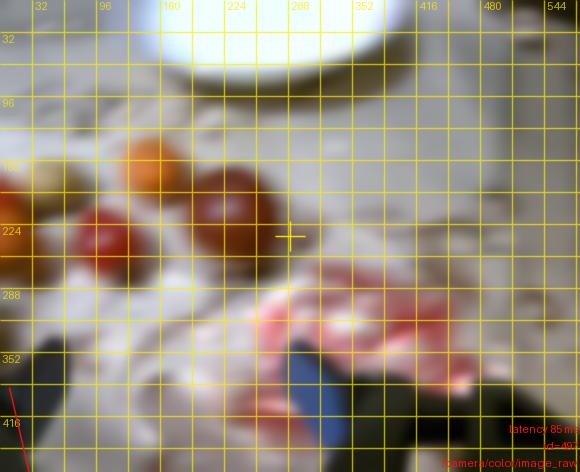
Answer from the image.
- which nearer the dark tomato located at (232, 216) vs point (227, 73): the dark tomato located at (232, 216)
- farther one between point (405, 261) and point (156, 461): point (405, 261)
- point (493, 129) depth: 274 mm
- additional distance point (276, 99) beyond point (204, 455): 110 mm
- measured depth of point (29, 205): 226 mm
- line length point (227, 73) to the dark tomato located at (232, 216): 94 mm
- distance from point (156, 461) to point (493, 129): 233 mm
